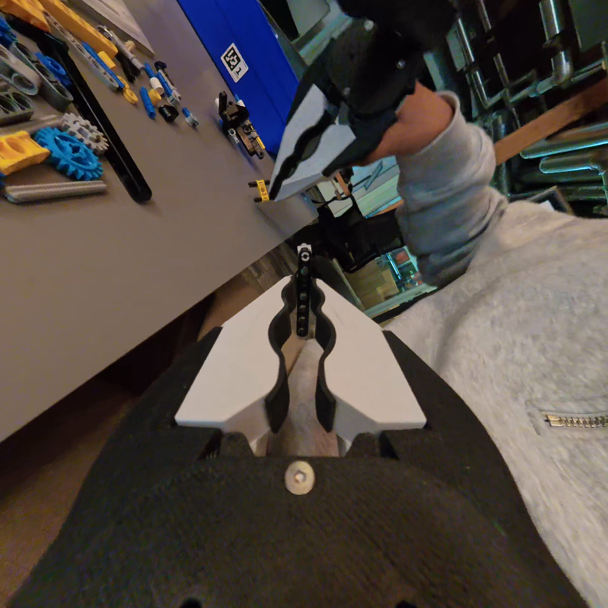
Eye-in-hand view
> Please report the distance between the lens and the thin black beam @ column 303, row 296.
14.6cm
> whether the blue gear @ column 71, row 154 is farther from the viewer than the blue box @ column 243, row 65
No
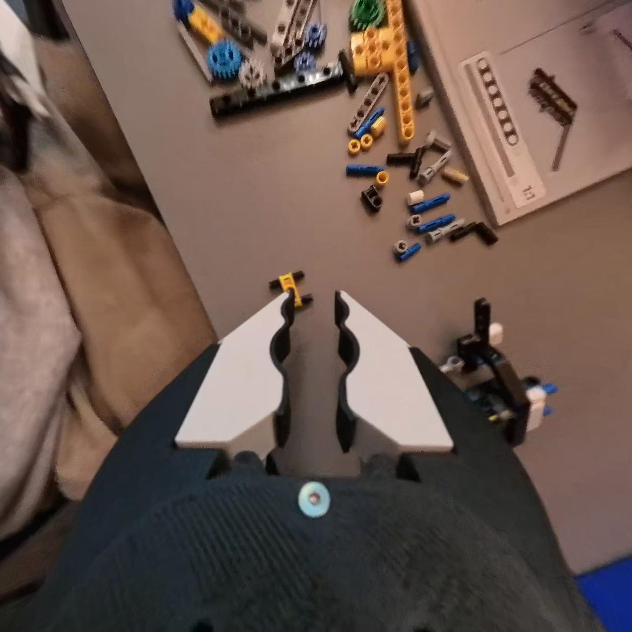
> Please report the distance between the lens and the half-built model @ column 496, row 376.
15.2cm
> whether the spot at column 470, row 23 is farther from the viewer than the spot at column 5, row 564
No
